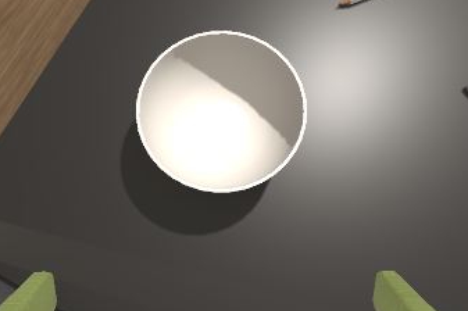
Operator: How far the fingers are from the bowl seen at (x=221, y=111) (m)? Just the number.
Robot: 0.338
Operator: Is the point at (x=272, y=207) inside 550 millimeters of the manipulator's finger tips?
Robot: Yes
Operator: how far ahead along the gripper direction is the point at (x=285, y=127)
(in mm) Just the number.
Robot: 297
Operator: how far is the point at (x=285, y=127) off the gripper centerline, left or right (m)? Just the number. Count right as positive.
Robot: +0.075
